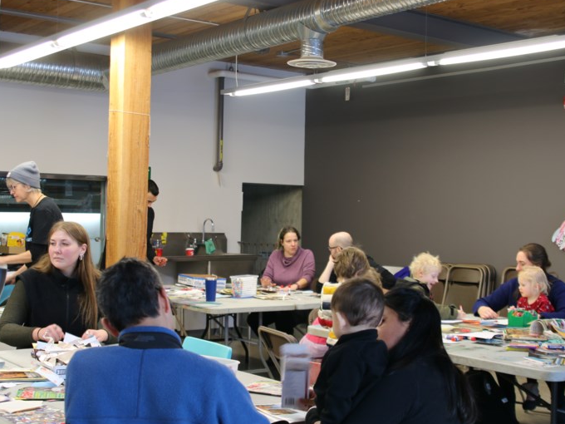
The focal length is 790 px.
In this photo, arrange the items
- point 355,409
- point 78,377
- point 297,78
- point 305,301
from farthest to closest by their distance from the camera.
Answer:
point 297,78 > point 305,301 > point 355,409 > point 78,377

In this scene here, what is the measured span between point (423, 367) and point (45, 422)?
1.26 metres

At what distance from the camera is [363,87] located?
34.1 ft

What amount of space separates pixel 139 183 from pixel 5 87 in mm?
3660

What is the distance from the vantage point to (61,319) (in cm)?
403

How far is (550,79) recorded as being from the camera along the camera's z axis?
8356 millimetres

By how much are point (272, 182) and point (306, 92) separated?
4.70ft

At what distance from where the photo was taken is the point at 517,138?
867 centimetres

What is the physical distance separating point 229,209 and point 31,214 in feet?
16.8

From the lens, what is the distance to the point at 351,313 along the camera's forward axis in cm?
279

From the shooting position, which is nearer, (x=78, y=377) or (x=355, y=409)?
(x=78, y=377)

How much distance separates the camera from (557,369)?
3.84 meters

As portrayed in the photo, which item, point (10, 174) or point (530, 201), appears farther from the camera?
point (530, 201)

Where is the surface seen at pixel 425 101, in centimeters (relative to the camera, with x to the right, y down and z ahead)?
(174, -134, 960)

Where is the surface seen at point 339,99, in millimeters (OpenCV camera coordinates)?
(775, -1533, 10792)

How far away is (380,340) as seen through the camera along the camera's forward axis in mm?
2768

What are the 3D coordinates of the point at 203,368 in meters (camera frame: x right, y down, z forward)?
(-0.21, 0.42, 2.11)

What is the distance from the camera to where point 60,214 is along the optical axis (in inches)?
221

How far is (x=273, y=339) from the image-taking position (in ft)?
16.7

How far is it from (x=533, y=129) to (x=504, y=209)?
3.01 ft

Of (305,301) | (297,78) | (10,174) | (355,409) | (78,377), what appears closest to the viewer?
(78,377)

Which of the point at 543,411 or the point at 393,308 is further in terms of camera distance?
the point at 543,411

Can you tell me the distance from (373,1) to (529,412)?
3378mm
